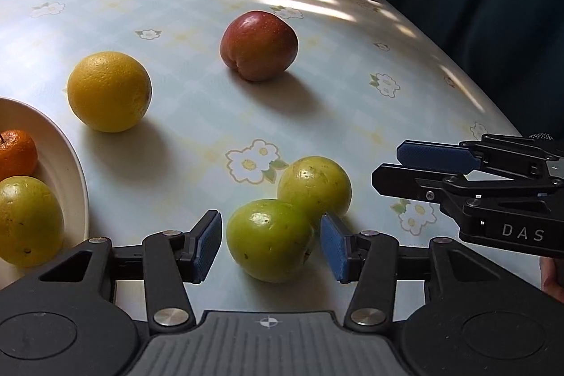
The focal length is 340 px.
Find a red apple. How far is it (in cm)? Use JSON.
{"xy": [259, 45], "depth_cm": 27.0}
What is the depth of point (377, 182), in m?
0.185
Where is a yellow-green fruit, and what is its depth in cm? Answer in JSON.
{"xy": [23, 220], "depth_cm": 12.0}
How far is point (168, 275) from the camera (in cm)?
7.7
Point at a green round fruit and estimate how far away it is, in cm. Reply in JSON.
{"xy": [269, 235], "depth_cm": 16.0}
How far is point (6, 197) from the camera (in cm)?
12.0
